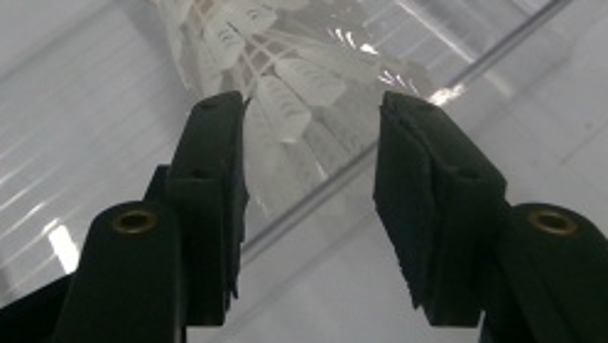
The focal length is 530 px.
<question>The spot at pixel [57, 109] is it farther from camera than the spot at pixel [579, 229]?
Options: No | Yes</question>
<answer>Yes</answer>
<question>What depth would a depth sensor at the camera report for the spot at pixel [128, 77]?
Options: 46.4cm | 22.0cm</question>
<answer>22.0cm</answer>
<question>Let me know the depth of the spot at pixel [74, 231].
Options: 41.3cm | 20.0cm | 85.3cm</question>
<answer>20.0cm</answer>
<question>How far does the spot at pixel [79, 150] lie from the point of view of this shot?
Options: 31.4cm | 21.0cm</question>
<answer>21.0cm</answer>
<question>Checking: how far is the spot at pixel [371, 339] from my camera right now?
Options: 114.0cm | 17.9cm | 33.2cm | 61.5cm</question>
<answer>17.9cm</answer>
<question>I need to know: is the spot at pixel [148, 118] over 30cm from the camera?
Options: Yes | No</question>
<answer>No</answer>
